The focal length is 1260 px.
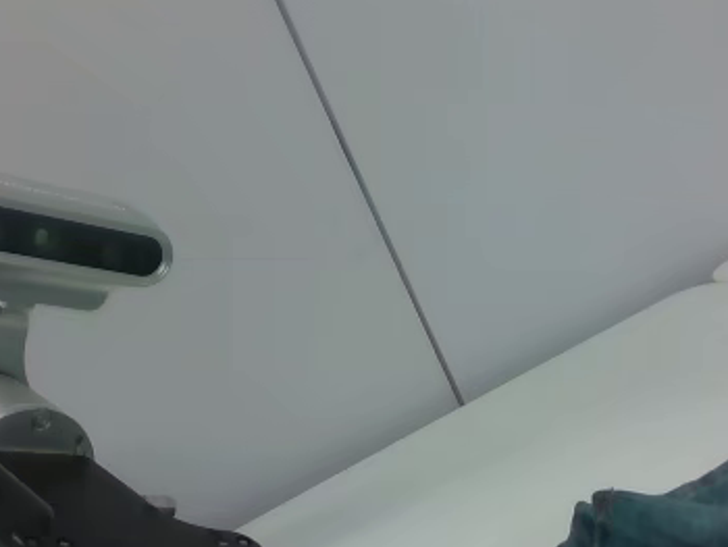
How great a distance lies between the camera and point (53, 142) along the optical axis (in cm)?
80.3

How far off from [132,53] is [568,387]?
1.167ft

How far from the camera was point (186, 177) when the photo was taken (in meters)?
0.831

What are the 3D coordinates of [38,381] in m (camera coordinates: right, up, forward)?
(-0.212, -0.070, 0.812)

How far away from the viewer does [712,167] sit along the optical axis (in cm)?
94.7

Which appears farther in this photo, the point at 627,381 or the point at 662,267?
the point at 662,267

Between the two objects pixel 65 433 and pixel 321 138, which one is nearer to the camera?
pixel 65 433

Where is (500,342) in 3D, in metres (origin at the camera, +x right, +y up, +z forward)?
(0.098, -0.050, 0.907)

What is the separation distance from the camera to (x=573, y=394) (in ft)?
2.657

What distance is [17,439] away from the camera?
469 mm

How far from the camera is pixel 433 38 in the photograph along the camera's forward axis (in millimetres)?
875

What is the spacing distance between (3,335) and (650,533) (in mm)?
280

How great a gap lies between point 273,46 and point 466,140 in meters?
0.151

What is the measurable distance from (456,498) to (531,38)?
0.348 metres

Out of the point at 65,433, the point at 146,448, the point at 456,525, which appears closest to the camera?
the point at 65,433

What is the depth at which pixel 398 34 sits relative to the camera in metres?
0.867

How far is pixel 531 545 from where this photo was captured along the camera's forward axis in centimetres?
61.5

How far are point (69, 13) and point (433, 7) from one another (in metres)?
0.244

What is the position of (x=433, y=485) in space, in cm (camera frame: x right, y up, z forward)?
(4.2, -12.9, 75.9)

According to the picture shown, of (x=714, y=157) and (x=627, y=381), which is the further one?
(x=714, y=157)

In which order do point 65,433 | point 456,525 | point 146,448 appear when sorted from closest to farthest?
point 65,433
point 456,525
point 146,448

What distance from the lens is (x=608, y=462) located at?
673 mm

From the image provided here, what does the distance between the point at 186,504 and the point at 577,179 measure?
0.361 meters
